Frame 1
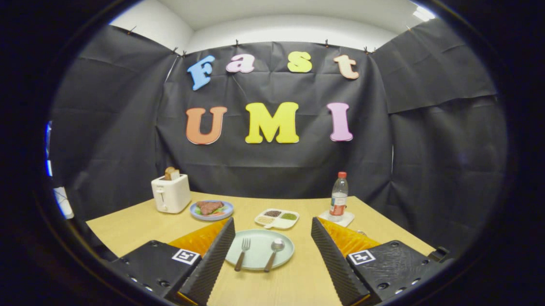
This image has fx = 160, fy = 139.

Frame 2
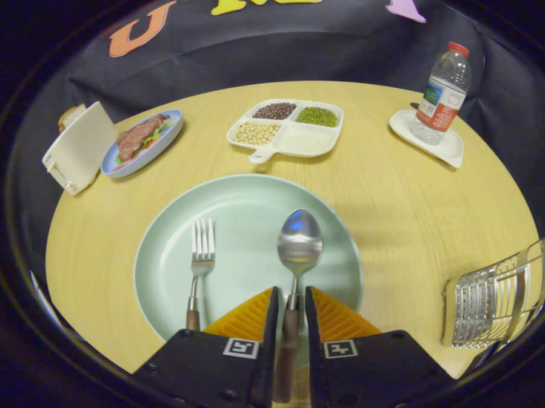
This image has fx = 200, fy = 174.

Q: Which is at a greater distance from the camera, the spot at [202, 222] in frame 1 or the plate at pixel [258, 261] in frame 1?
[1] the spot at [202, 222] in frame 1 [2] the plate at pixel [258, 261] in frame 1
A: [1] the spot at [202, 222] in frame 1
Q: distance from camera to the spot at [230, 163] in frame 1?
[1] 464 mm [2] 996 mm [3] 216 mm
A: [2] 996 mm
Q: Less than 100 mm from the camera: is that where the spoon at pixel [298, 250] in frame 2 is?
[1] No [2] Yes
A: [1] No
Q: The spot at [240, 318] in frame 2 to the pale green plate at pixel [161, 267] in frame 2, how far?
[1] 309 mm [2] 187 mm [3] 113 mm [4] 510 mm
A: [3] 113 mm
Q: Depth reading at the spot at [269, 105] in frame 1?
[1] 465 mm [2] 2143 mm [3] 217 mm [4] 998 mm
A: [4] 998 mm
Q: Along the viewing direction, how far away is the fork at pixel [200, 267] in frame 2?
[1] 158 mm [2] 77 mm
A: [1] 158 mm
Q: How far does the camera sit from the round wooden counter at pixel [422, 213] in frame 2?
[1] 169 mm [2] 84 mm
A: [1] 169 mm
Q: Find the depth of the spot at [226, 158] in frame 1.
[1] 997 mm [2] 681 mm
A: [1] 997 mm
